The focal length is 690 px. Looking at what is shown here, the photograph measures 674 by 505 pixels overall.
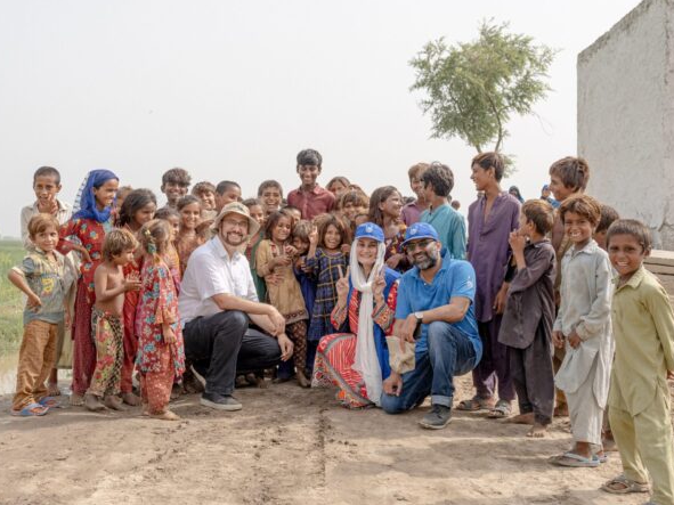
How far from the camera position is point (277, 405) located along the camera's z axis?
16.5 feet

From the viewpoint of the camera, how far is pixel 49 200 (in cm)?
539

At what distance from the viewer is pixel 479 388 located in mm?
5111

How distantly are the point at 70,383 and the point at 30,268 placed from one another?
6.40 feet

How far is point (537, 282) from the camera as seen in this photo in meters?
4.49

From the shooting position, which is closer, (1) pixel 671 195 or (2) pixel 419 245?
(2) pixel 419 245

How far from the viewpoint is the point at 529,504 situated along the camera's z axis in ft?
10.8

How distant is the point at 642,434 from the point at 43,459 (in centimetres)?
309

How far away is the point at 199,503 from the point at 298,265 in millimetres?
2586

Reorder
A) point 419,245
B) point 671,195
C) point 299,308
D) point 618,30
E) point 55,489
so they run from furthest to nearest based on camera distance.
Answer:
1. point 618,30
2. point 671,195
3. point 299,308
4. point 419,245
5. point 55,489

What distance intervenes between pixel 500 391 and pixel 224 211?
234 centimetres

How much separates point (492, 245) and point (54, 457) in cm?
313

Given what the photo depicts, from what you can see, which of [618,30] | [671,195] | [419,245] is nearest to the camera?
[419,245]

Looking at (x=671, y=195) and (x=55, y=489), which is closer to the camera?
(x=55, y=489)

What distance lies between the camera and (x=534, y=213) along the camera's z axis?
4.45 m

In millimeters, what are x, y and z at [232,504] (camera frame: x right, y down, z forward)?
(-489, 1174, 3223)

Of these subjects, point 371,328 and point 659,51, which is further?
point 659,51

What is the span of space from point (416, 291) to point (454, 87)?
15859 millimetres

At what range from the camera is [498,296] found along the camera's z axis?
480cm

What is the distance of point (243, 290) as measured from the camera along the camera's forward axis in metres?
5.18

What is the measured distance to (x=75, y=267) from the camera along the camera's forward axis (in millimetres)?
5216

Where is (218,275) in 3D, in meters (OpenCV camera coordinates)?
(-0.85, 0.16, 4.94)

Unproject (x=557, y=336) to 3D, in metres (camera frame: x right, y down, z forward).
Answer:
(1.25, 0.48, 4.01)
